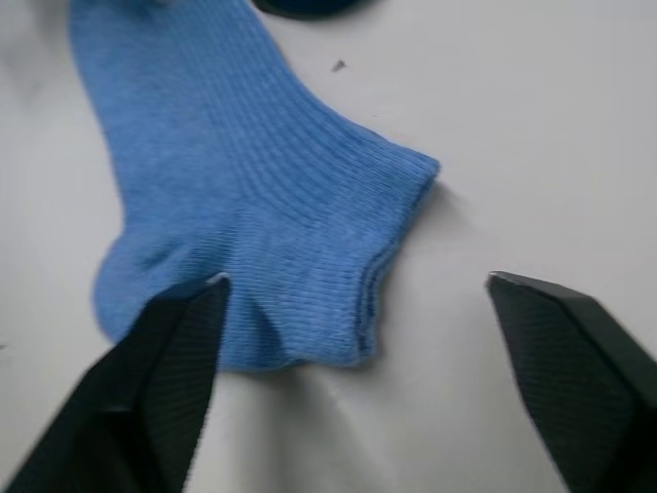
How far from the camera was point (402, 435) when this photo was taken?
101mm

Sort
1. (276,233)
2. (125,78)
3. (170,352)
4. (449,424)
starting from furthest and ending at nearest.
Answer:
(125,78) > (276,233) > (449,424) > (170,352)

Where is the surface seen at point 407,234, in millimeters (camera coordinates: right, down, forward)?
(24, -3, 122)

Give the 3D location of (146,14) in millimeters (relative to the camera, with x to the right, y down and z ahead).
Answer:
(-85, -109, 187)

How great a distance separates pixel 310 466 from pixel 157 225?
0.087 meters

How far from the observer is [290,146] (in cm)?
13.4

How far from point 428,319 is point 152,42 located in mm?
169

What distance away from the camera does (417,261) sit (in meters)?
0.118

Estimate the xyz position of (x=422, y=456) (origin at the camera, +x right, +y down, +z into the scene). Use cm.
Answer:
(2.4, 5.2, 9.8)

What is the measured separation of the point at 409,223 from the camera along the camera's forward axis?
0.123 m

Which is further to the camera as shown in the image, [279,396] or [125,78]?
[125,78]

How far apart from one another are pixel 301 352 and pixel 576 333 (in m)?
0.062

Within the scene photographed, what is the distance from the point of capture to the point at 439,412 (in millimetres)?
101

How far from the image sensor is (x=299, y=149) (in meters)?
0.132

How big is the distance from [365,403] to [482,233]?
0.058 meters

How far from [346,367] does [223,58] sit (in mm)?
131

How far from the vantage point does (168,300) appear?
0.252ft

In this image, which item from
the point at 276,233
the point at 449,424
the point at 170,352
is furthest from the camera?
the point at 276,233

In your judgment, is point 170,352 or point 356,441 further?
point 356,441

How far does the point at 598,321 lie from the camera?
6.9cm

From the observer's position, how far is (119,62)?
175 millimetres

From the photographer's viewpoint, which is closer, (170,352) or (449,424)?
(170,352)

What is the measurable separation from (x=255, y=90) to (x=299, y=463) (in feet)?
0.411
